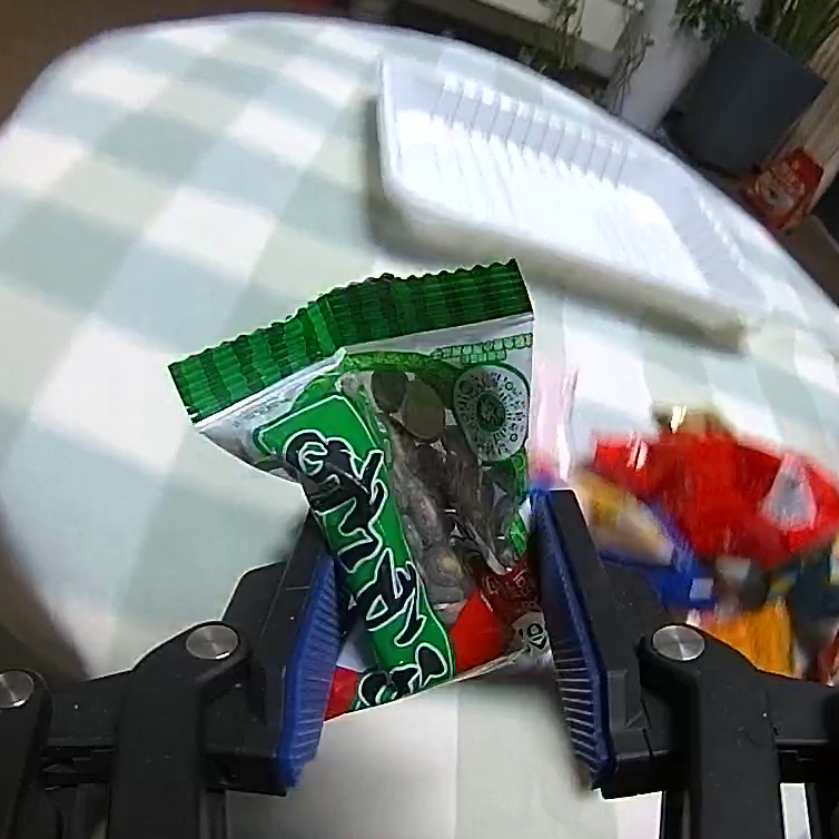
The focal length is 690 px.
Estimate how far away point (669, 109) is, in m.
2.618
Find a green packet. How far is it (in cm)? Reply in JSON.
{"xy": [393, 394], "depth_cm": 11.9}
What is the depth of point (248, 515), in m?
0.234
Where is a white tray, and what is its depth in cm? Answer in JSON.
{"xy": [485, 168], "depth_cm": 49.5}
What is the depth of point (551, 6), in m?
2.102
